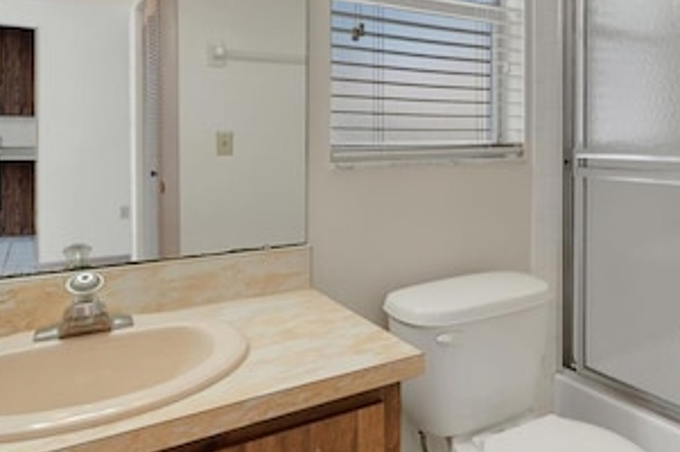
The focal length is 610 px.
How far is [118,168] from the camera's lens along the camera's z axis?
1.45 m

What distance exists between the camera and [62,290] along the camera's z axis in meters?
1.39

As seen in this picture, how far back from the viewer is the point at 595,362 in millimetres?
1965

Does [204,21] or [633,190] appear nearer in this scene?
[204,21]

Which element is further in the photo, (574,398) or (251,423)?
(574,398)

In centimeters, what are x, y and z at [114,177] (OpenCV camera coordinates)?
(-45, -11, 145)

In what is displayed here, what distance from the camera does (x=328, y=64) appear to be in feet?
5.23

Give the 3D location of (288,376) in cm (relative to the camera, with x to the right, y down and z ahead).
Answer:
(-7, 23, 104)

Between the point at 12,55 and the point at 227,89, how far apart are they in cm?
39

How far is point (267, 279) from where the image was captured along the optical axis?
5.10ft

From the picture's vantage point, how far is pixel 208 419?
95 centimetres

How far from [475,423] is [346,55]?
1.02m

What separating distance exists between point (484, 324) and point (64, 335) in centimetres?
89

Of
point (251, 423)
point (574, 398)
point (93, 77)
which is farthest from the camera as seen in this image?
point (574, 398)

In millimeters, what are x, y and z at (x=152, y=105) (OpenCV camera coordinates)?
(-389, -274, 1451)

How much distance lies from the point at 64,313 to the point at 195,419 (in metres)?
0.50

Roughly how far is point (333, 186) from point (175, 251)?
40 centimetres

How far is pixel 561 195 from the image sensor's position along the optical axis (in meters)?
1.97

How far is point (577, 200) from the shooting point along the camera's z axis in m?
1.94

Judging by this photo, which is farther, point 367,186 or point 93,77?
point 367,186

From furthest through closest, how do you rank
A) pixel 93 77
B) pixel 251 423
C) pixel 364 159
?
pixel 364 159 → pixel 93 77 → pixel 251 423

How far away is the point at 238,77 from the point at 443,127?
61 centimetres

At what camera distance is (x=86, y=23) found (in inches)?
53.9
